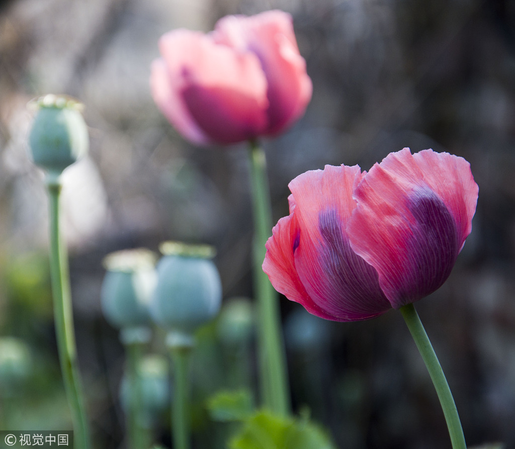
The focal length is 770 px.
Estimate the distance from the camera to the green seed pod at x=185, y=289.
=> 0.358 metres
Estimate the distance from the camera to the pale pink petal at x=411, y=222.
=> 0.246 metres
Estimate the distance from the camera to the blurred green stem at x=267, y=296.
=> 0.401 metres
